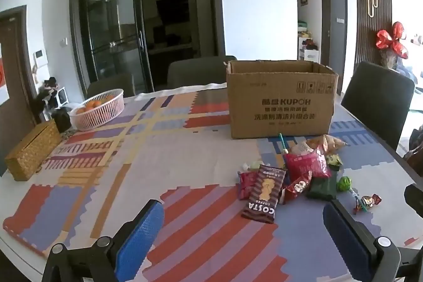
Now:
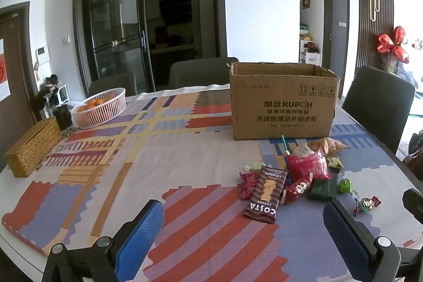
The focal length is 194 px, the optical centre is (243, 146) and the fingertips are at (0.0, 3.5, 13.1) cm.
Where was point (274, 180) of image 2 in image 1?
[272, 179]
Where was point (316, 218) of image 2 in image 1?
[315, 217]
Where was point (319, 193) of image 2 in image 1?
[318, 192]
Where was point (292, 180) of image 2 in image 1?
[291, 179]
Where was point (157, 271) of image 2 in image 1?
[156, 273]
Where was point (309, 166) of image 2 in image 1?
[308, 164]
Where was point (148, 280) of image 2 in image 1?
out of view
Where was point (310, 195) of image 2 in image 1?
[309, 194]
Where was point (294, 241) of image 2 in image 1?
[294, 241]
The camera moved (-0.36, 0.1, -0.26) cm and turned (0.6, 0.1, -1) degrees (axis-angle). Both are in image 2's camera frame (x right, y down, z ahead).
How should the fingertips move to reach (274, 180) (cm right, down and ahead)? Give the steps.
In image 1: (272, 179)
Lens distortion: small
Corrected for the turn = (272, 179) rotated by (-0.6, -0.1, 1) degrees = (271, 182)
Disparity in x = 271 - 274 = -3 px, too small to triangulate
Depth by eye ≈ 29.3 cm
Right of the camera ≈ 4.7 cm
Down from the camera ≈ 5.3 cm
Offset = (right, down, depth) - fingertips = (4.7, 5.3, 29.3) - (0.0, 3.5, 13.1) = (4.7, 1.8, 16.2) cm
Between the fingers? no
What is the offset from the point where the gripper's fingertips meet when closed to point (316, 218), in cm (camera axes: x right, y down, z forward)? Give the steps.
In image 1: (315, 217)
Lens distortion: too large to triangulate
Depth by eye ≈ 25.5 cm
Right of the camera ≈ 10.7 cm
Down from the camera ≈ 10.5 cm
Offset = (right, down, depth) - fingertips = (10.7, 10.5, 25.5) - (0.0, 3.5, 13.1) = (10.7, 7.0, 12.4) cm
Between the fingers? no
